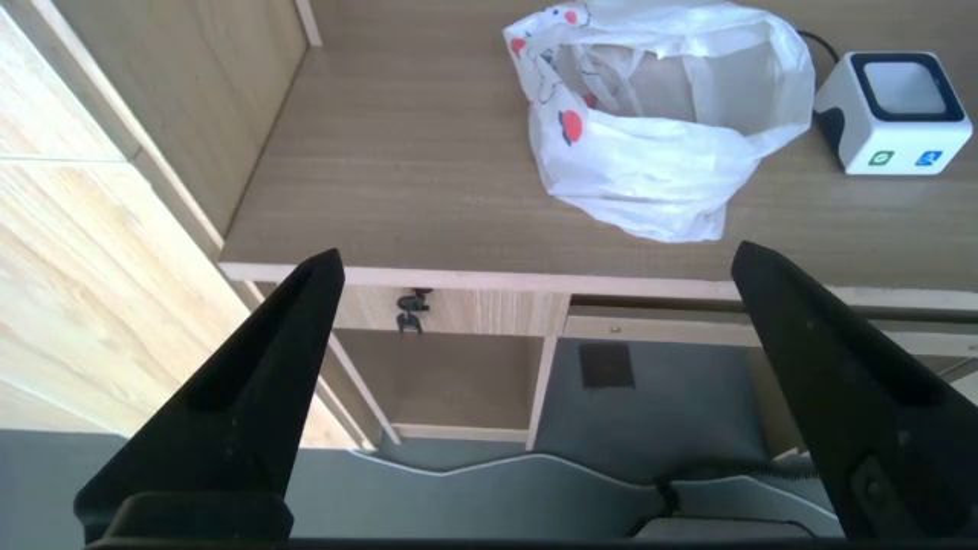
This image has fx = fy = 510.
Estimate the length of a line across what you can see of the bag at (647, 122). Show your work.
True size ≈ 25.4 cm
Endpoints: (529, 122), (809, 122)
Apparent size = 809 - 529 = 280 px
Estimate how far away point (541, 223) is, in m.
0.454
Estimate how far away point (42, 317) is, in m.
0.559
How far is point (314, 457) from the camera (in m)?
1.019
